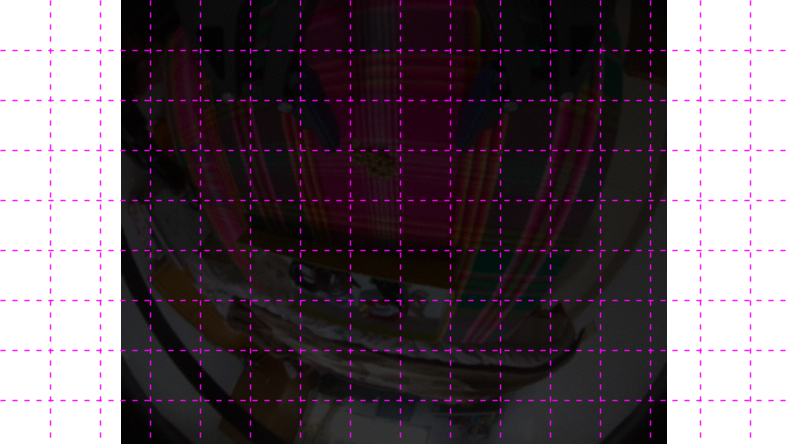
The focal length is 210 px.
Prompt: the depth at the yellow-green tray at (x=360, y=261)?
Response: 195 millimetres

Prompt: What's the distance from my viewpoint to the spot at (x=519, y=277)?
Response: 189 millimetres

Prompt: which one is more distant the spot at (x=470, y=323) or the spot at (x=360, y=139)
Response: The spot at (x=470, y=323)

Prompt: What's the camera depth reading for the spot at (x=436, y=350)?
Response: 503 millimetres

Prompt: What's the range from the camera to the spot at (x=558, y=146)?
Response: 111 millimetres

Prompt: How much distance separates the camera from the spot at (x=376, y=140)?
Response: 144 millimetres

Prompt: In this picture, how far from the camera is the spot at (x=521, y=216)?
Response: 150 millimetres

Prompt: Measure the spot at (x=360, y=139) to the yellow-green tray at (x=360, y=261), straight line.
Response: 113 millimetres

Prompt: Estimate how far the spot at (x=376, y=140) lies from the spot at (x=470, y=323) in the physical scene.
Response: 278 millimetres

